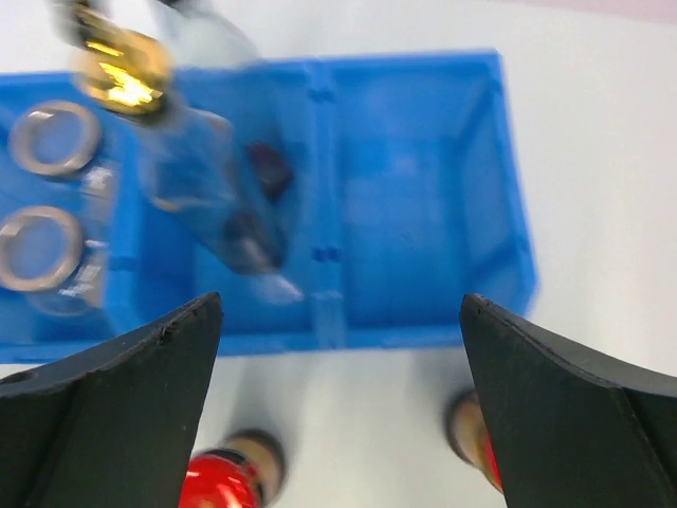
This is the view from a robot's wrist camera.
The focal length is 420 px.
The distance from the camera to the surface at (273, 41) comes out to 48.3 centimeters.
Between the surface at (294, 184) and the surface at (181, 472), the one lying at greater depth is the surface at (294, 184).
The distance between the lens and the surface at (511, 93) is 45.9 centimeters.
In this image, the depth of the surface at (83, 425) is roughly 7.2 centimeters.
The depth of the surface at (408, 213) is 42.2 centimeters.
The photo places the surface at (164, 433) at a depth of 10.4 centimeters.
